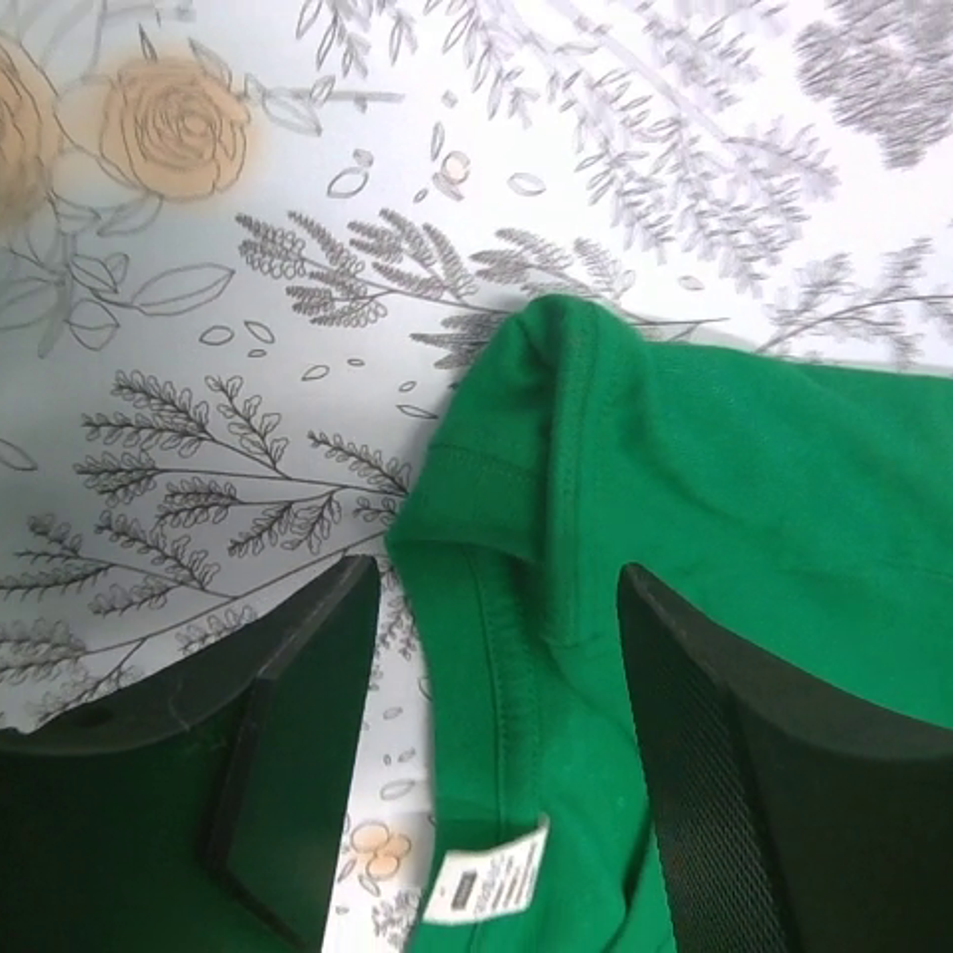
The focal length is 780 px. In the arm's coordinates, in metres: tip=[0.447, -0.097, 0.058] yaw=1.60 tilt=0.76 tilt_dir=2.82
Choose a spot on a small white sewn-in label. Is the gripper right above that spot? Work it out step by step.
Small white sewn-in label: pixel (481, 884)
Where the gripper would land: (461, 549)
Offset right in the image ≈ 0.006 m
Offset up in the image ≈ -0.089 m
Image right, in the arm's axes = (cos(yaw), sin(yaw)) = (cos(1.60), sin(1.60)) = (-0.029, 1.000)
Image up, in the arm's axes = (-sin(yaw), cos(yaw)) = (-1.000, -0.029)
Move = offset right × image right + offset up × image up = 0.006 × (-0.029, 1.000) + (-0.089) × (-1.000, -0.029) = (0.089, 0.009) m
Target = tip + move = (0.447, -0.097) + (0.089, 0.009) = (0.536, -0.088) m
Length of the move = √(0.089² + 0.009²) = 0.089 m
Lined up (within 0.02 m)? 0.089 ≥ 0.02, so no
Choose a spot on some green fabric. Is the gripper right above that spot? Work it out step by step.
Green fabric: pixel (926, 541)
Where the gripper would land: (461, 549)
Offset right in the image ≈ 0.133 m
Offset up in the image ≈ -0.009 m
Image right, in the arm's axes = (cos(yaw), sin(yaw)) = (cos(1.60), sin(1.60)) = (-0.029, 1.000)
Image up, in the arm's axes = (-sin(yaw), cos(yaw)) = (-1.000, -0.029)
Move = offset right × image right + offset up × image up = 0.133 × (-0.029, 1.000) + (-0.009) × (-1.000, -0.029) = (0.005, 0.133) m
Target = tip + move = (0.447, -0.097) + (0.005, 0.133) = (0.452, 0.036) m
Length of the move = √(0.005² + 0.133²) = 0.133 m
Lined up (within 0.02 m)? 0.133 ≥ 0.02, so no
